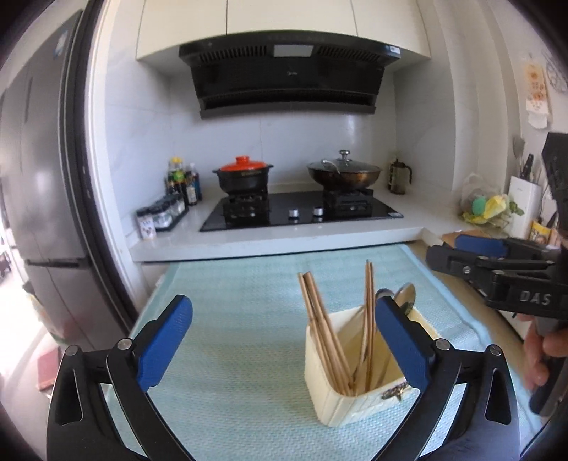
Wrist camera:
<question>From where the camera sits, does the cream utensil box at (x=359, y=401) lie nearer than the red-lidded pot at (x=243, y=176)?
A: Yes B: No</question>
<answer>A</answer>
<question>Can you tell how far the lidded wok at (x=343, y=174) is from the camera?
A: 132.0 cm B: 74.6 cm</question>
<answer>B</answer>
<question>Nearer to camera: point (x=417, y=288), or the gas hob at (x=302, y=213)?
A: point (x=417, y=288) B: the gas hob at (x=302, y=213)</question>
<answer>A</answer>
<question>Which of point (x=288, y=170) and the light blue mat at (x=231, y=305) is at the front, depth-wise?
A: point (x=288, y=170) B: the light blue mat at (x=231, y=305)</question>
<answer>B</answer>
